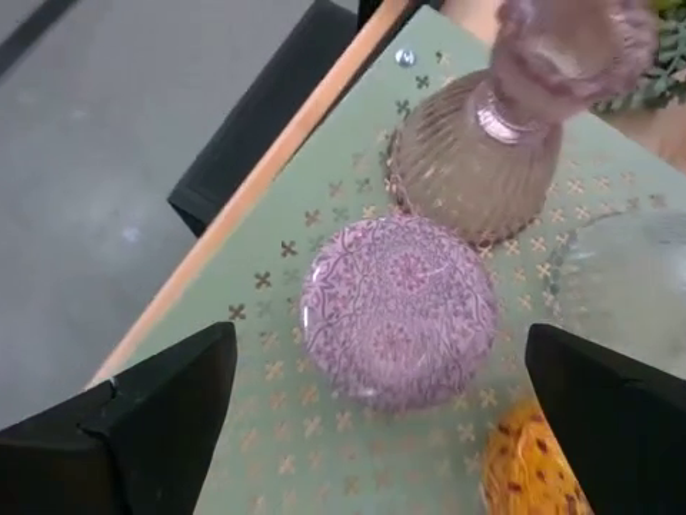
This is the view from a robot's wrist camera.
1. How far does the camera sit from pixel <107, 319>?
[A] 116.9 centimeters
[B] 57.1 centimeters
[A]
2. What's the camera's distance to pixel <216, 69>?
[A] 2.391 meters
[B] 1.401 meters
[B]
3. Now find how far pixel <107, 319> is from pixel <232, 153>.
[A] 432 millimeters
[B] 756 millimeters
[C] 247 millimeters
[B]
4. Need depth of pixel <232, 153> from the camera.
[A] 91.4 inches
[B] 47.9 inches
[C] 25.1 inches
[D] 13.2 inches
[C]
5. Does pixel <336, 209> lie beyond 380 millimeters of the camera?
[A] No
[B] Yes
[A]
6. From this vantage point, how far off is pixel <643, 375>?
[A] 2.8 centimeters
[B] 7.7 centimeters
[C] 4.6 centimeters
[B]
